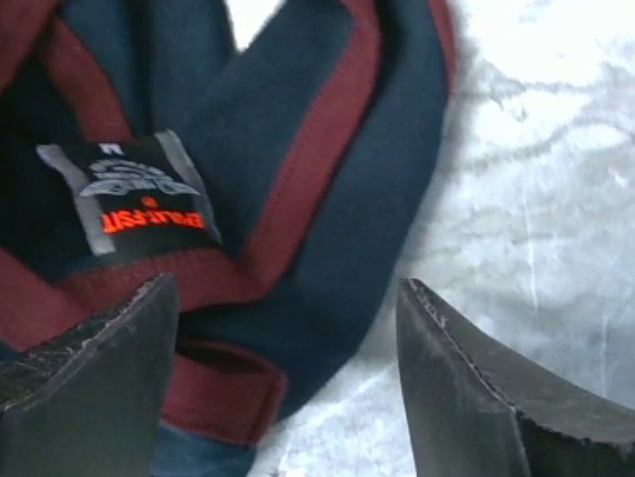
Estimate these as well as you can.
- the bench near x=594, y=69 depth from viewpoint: 7 in
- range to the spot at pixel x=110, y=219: 6 in
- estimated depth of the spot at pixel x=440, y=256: 8 in
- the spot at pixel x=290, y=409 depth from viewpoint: 8 in
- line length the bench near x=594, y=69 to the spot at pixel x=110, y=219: 5 in
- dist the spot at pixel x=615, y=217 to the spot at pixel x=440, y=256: 2 in
